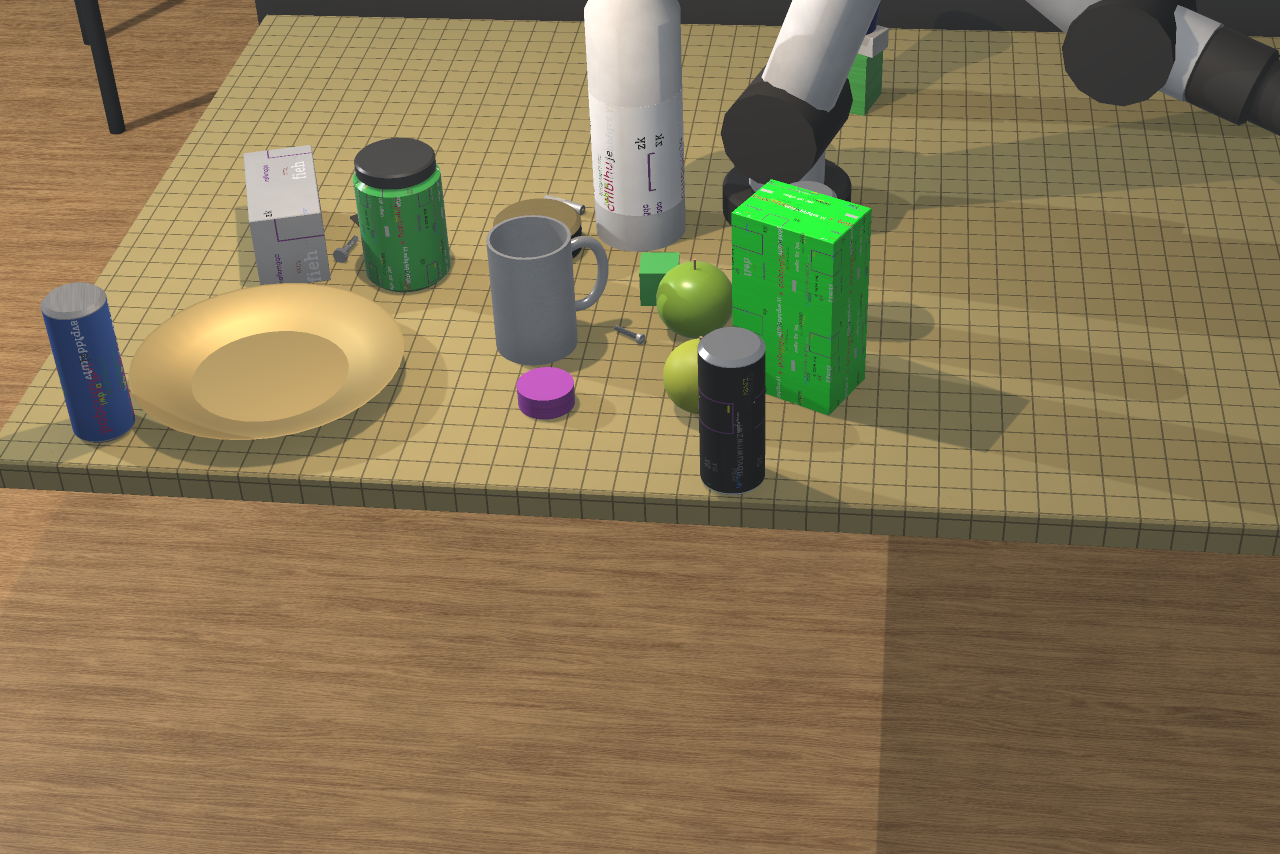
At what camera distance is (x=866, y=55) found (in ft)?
6.744

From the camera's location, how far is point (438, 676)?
229.3 cm

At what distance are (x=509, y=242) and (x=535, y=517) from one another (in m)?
0.829

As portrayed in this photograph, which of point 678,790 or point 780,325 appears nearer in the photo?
point 780,325

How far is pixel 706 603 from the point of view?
2.377m

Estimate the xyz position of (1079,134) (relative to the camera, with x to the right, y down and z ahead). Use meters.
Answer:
(0.459, -0.305, 2.042)

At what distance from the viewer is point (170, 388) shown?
1716 millimetres

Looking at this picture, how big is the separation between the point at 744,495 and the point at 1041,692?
0.792 meters

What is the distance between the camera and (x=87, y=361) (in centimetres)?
161.8

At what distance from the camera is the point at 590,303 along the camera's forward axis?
1.768 meters

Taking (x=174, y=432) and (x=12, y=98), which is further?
(x=12, y=98)

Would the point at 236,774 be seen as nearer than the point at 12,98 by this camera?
Yes

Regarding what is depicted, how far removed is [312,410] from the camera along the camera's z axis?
1.690 m

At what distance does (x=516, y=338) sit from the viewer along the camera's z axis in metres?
1.728

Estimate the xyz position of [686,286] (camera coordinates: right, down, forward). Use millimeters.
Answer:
(41, -124, 1726)

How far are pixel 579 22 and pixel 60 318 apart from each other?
0.902 metres

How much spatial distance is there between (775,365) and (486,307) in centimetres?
30.4

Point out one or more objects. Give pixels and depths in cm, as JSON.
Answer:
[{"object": "bolt", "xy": [343, 252], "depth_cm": 188.3}, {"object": "mug", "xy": [537, 287], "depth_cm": 169.3}]
